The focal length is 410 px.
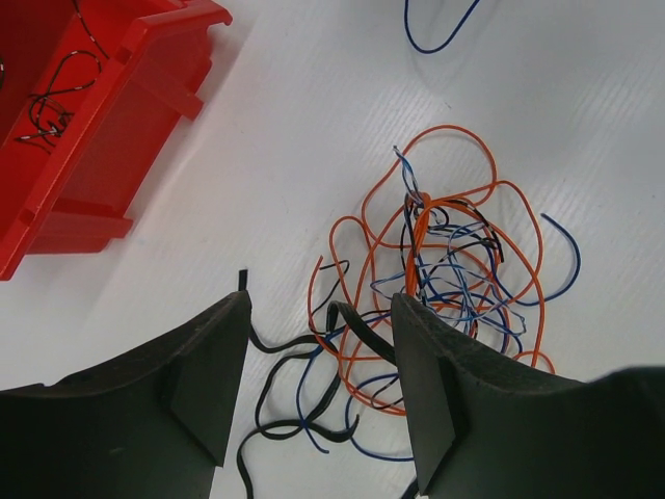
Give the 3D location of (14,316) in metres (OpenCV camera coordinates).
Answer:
(-0.224, 0.043, 0.280)

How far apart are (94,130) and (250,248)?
0.108m

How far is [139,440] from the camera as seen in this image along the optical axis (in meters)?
0.066

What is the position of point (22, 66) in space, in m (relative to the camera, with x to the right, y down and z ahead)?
(-0.198, -0.120, 0.255)

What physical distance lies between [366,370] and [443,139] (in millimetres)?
150

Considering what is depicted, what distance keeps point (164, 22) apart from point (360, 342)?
20.0cm

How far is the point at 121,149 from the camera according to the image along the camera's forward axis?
0.742 feet

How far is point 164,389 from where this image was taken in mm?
76

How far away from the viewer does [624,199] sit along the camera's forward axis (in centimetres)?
23.7

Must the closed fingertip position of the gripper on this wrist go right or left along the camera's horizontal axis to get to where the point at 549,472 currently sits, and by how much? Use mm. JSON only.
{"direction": "right", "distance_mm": 31}

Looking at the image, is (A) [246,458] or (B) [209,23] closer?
(B) [209,23]

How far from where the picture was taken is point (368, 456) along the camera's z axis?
0.257 m

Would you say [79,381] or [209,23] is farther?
[209,23]

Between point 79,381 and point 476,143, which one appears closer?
point 79,381

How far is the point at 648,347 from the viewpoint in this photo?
239 millimetres

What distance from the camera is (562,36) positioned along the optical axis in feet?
0.778

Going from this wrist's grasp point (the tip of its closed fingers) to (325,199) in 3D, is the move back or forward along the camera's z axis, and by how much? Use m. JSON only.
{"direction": "forward", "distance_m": 0.105}

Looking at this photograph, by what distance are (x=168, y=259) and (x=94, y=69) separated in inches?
5.28

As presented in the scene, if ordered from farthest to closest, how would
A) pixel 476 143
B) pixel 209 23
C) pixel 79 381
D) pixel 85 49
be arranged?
1. pixel 85 49
2. pixel 476 143
3. pixel 209 23
4. pixel 79 381

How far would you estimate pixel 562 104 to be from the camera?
0.783 ft

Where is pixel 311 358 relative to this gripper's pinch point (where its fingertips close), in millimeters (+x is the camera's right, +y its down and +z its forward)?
(-10, 49, 108)

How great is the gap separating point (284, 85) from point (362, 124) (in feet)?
0.181

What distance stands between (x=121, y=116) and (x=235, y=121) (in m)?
0.070

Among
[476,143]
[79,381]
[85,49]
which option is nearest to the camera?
[79,381]

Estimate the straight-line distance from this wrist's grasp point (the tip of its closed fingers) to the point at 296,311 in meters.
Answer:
0.113

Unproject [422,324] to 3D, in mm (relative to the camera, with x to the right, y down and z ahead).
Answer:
(23, 18, 106)

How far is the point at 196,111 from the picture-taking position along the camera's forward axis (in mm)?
255
